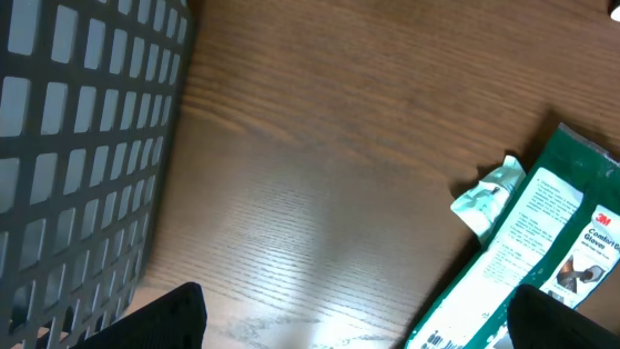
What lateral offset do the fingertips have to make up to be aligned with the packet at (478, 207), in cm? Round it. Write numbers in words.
thirteen centimetres to the right
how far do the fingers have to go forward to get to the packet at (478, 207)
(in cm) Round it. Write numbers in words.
twenty-four centimetres
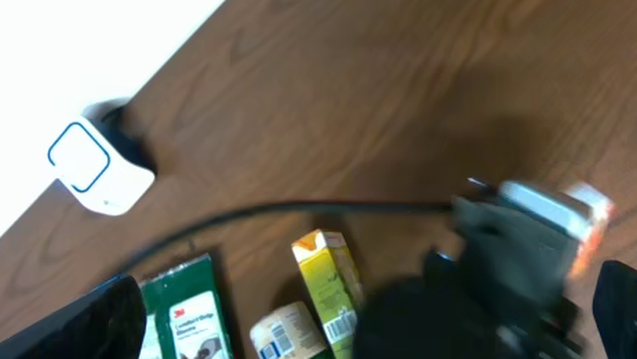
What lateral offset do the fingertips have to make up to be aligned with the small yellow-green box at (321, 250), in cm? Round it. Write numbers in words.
four centimetres to the left
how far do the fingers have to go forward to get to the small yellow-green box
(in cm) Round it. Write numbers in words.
thirty centimetres
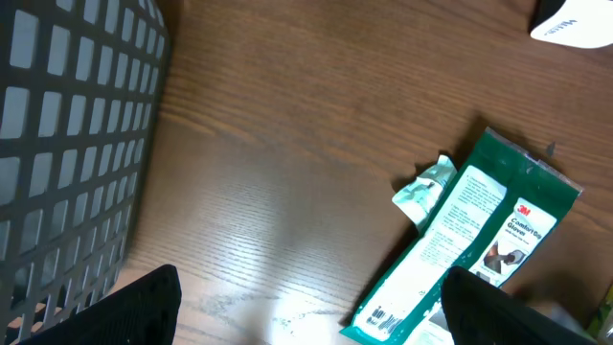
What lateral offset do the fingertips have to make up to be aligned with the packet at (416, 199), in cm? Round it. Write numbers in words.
thirteen centimetres to the right
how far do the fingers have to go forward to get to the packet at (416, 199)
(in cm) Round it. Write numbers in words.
twenty-four centimetres
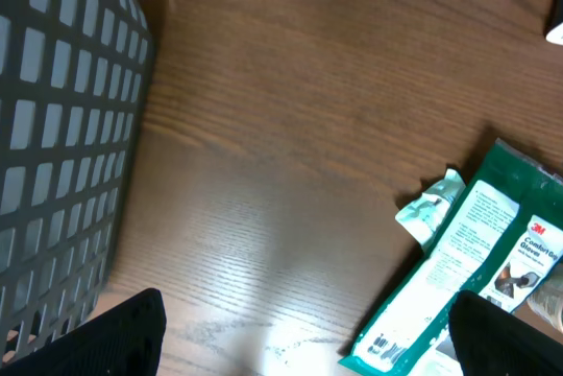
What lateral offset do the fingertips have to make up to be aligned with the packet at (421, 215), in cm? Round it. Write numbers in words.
thirteen centimetres to the right
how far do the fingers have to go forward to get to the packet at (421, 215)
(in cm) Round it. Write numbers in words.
twenty-four centimetres
